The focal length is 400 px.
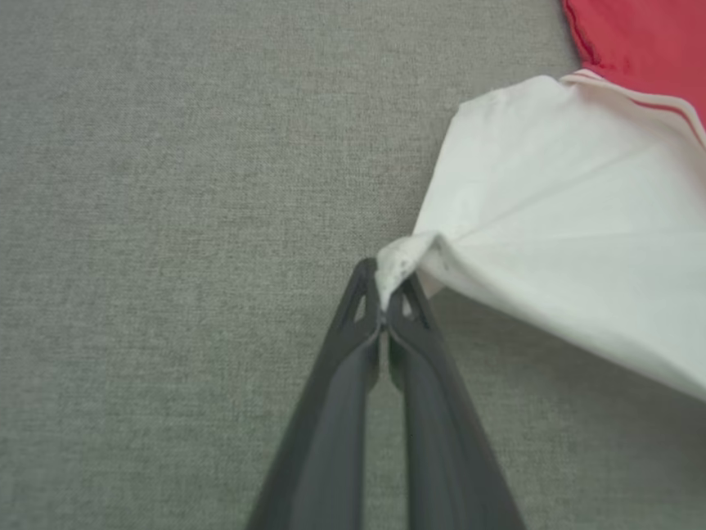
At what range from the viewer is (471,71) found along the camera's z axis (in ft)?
0.567

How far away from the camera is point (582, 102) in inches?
6.14

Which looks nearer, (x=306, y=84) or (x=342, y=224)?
(x=342, y=224)

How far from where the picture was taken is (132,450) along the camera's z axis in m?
0.118

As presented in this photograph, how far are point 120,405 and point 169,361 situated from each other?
0.060ft

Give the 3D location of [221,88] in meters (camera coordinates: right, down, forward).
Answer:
(-0.057, -0.077, 0.170)

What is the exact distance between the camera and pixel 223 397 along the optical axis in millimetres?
123

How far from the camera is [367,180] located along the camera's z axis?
5.87 inches

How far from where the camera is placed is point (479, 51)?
0.179m

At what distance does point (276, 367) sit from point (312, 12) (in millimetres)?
172

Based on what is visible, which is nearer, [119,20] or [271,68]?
[271,68]

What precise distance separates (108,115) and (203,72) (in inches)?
1.73

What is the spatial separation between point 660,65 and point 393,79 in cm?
12.8

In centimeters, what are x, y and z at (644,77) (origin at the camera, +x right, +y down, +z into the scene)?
(13.2, -8.5, 16.9)

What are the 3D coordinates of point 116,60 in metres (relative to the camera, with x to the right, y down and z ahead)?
(-0.111, -0.096, 0.181)

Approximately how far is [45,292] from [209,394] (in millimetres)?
68

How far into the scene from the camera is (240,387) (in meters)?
0.123

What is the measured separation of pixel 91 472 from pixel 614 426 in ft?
0.509

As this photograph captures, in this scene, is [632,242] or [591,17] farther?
[591,17]

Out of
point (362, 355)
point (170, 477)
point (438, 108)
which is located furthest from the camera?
point (438, 108)

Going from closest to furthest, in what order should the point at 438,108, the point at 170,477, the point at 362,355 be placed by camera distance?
the point at 362,355, the point at 170,477, the point at 438,108

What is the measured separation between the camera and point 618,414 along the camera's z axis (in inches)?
4.73

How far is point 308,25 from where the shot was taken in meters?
0.188
